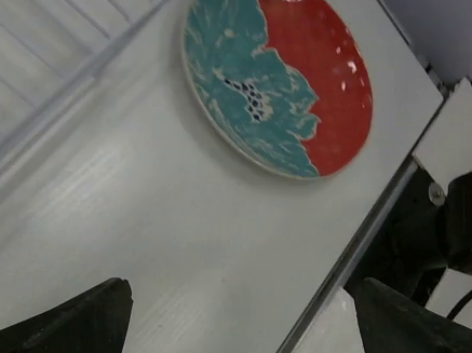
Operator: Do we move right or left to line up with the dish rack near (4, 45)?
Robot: Left.
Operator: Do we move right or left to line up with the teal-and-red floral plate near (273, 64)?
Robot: Right.
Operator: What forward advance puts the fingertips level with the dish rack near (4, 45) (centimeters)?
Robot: Approx. 21.0 cm.
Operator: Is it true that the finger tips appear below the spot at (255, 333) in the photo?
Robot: No.
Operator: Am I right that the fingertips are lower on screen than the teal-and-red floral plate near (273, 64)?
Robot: Yes.
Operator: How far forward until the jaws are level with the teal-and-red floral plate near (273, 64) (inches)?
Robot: Approx. 12.2 in.
